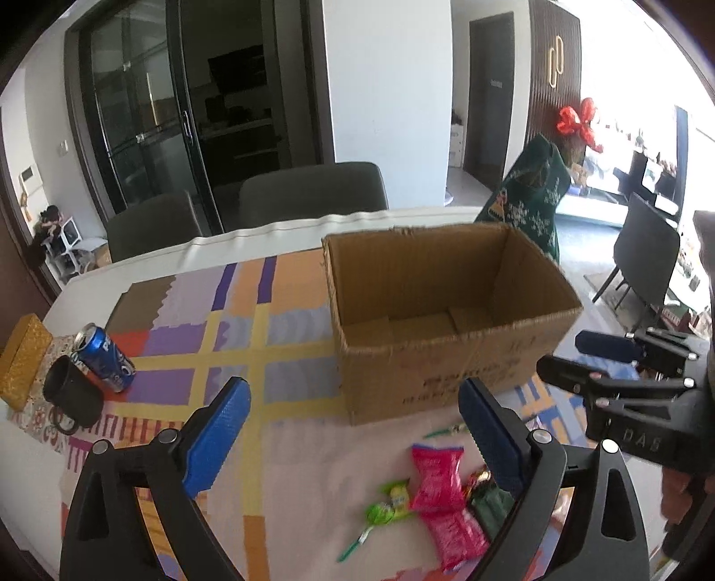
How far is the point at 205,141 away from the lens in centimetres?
251.3

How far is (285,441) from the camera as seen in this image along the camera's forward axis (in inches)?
10.81

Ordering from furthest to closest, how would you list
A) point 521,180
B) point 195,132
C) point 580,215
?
point 580,215 → point 195,132 → point 521,180

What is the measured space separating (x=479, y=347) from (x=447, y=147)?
4.579 ft

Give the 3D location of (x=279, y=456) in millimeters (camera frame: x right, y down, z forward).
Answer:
(-82, 167, 261)

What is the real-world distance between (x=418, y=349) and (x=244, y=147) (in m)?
3.371

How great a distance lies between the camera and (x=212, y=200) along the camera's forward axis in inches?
53.82

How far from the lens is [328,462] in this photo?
0.840 feet

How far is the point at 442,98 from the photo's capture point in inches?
40.35

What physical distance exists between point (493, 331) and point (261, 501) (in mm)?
276

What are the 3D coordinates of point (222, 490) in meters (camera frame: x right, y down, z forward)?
(-0.146, 0.206, 0.227)

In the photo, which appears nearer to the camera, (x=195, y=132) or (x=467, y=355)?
(x=467, y=355)

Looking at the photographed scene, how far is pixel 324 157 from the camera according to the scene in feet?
3.965

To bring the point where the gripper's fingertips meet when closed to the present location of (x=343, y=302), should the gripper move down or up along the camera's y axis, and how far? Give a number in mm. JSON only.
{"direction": "up", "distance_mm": 37}

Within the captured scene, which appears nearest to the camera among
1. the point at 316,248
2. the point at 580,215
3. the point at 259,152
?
the point at 316,248

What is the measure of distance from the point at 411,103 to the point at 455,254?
3.854ft

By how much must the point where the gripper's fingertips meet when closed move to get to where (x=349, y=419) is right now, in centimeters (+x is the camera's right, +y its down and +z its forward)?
(-0.5, 9.6, 16.1)

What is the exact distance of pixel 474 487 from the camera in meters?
0.209

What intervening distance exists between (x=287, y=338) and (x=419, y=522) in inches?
11.46

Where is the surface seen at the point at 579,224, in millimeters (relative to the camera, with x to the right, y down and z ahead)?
(2402, -846, 2102)

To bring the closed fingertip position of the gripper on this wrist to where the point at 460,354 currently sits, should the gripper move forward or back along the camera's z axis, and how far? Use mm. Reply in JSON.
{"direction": "forward", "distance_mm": 66}

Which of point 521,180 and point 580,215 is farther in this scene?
point 580,215

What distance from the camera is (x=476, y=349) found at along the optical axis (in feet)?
0.644

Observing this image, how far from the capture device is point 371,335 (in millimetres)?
362

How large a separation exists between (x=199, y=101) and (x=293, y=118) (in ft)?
8.315

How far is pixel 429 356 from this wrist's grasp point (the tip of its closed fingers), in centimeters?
8.2

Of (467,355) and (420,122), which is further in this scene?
(420,122)
